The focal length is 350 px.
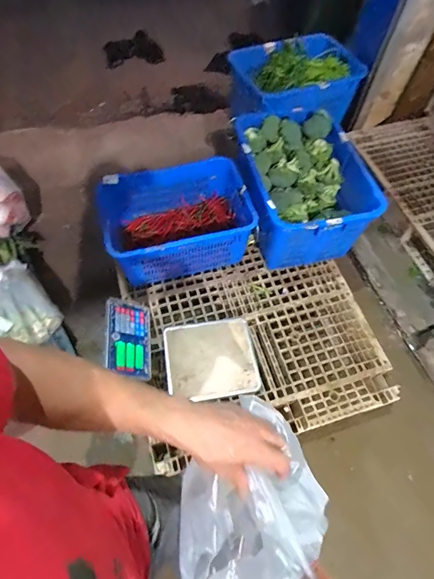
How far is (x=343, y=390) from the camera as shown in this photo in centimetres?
133.7

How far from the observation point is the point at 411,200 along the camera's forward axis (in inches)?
69.64

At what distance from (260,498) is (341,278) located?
1269 millimetres

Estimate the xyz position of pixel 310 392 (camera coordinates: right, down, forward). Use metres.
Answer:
(0.363, 0.397, 1.342)

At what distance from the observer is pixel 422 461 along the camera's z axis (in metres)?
1.327

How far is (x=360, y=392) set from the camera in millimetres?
1324

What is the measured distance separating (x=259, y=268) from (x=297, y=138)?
60.3 centimetres

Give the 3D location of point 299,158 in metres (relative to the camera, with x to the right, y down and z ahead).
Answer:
(0.358, -0.569, 1.506)

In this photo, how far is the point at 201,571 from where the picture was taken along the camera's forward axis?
64.1 cm

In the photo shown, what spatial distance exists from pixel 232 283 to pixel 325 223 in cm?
47.5

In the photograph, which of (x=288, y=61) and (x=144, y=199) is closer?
(x=144, y=199)

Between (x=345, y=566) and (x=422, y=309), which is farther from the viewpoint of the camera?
(x=422, y=309)

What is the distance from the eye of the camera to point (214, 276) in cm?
156.1

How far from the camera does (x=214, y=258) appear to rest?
4.909 feet

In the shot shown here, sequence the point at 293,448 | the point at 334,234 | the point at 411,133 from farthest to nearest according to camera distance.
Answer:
the point at 411,133
the point at 334,234
the point at 293,448

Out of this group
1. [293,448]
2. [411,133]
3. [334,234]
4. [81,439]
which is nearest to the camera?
[293,448]

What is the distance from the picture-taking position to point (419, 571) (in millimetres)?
1213

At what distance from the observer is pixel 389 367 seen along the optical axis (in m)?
1.363

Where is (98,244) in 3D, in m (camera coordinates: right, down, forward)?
(-0.595, -0.228, 1.739)

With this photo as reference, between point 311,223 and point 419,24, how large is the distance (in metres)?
1.338

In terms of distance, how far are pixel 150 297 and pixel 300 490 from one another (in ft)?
3.318

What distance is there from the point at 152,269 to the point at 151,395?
3.392 ft

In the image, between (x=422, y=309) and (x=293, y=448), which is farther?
(x=422, y=309)
